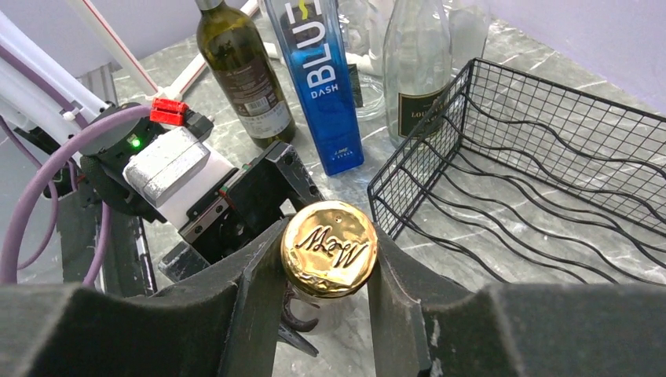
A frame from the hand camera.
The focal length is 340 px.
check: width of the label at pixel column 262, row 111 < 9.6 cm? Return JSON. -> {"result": true}
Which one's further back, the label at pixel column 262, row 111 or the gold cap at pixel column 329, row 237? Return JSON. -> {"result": "label"}
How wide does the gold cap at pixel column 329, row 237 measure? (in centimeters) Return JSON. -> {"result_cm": 2.9}
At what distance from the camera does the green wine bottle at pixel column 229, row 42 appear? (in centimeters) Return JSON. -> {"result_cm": 38.9}
